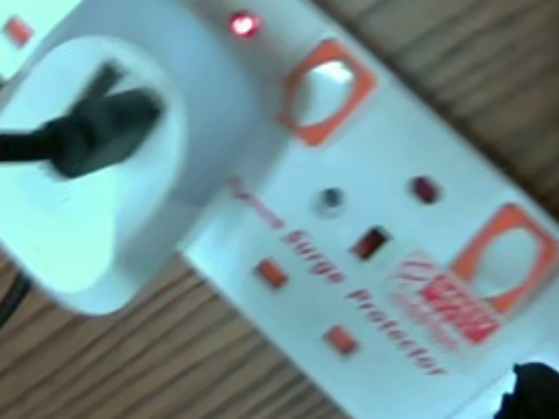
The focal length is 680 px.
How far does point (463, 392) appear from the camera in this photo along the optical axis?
0.514ft

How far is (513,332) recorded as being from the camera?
5.95 inches

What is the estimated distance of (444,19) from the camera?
16.3cm

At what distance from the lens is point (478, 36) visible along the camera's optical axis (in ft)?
0.532

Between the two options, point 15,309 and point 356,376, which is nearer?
point 356,376

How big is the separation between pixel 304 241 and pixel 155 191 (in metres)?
0.045

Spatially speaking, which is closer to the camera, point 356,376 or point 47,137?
point 47,137

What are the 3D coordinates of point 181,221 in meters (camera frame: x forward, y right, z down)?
(0.130, -0.019, 0.002)

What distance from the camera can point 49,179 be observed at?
5.13 inches

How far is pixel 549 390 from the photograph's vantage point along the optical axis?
8.8 cm

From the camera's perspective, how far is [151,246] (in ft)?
0.429

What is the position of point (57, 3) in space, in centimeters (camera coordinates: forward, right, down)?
(15.5, -5.3, -4.9)

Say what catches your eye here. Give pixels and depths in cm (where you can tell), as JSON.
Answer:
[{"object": "small red light", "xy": [246, 26]}, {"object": "white plug", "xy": [82, 233], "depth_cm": 13.0}, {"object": "socket", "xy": [426, 225], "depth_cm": 15.0}]

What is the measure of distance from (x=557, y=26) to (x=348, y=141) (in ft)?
0.189

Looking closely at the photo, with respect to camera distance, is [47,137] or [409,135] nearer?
[47,137]

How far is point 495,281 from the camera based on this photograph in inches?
5.91

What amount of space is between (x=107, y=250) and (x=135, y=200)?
12 mm

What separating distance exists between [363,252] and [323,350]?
2.7 cm
